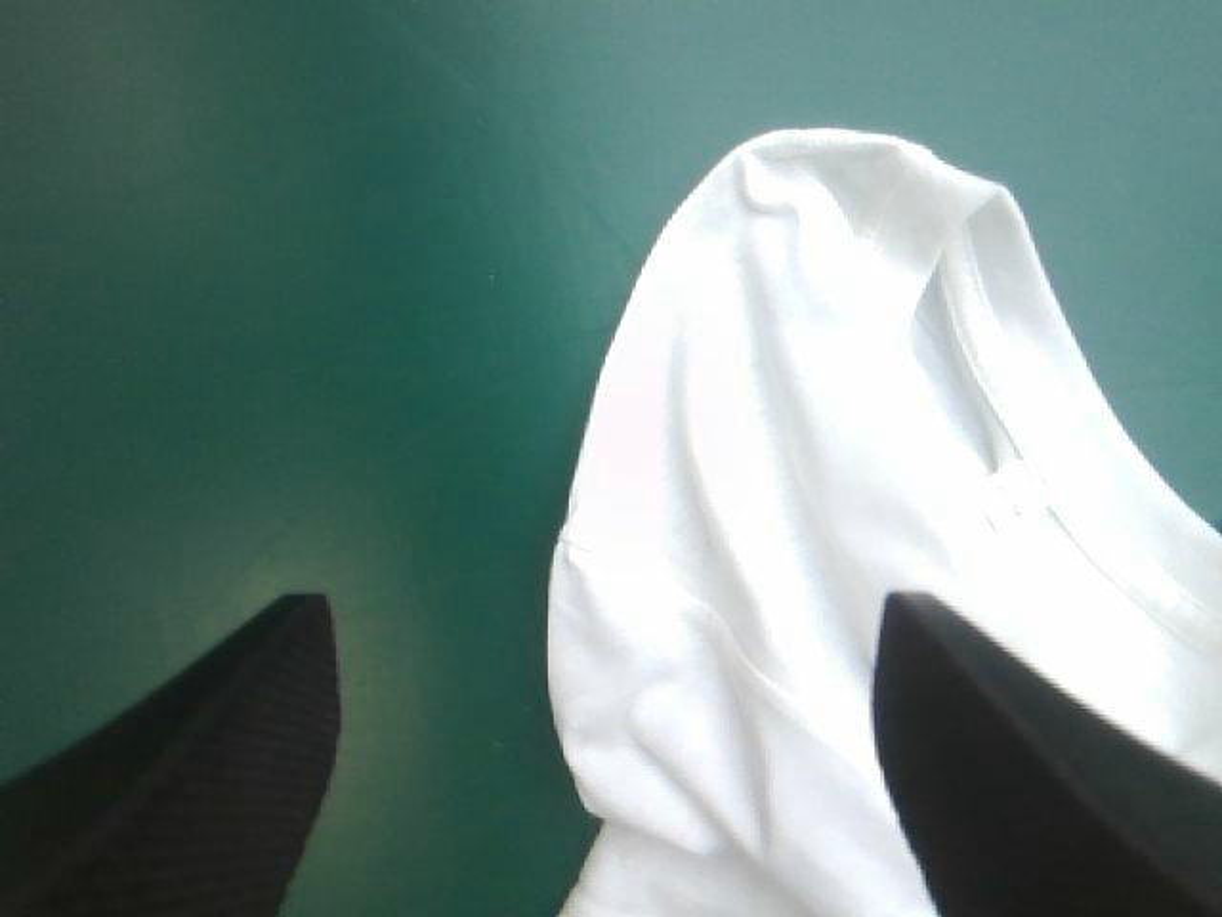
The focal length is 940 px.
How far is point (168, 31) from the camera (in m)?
0.281
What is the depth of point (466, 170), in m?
0.276
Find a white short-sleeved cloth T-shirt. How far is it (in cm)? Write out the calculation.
Pixel: (850, 409)
Edge pixels: (564, 523), (1205, 523)
Span in the image = 1205 - 564 = 641 px
Real span ≈ 17.6 cm
Distance from the camera = focal length × real span / span in the image = 940 × 17.6 / 641 = 25.8 cm
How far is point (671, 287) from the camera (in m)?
0.269
